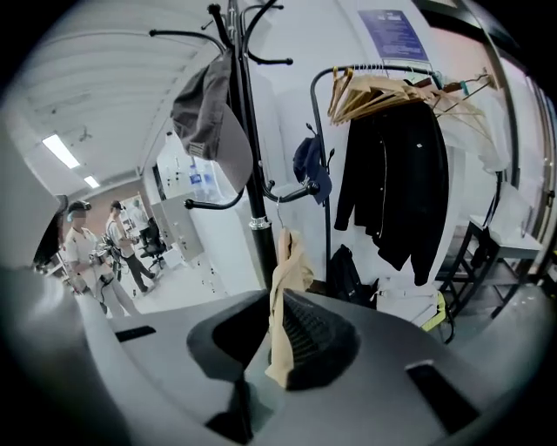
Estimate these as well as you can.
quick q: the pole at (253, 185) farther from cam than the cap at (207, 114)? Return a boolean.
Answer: True
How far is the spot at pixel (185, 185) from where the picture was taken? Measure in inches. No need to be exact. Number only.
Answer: 32
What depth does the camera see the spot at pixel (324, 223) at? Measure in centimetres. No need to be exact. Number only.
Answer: 86
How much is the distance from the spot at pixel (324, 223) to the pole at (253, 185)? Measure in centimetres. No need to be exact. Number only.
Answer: 71
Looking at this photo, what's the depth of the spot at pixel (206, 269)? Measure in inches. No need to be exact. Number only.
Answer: 49
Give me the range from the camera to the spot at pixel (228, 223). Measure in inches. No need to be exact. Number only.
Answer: 20
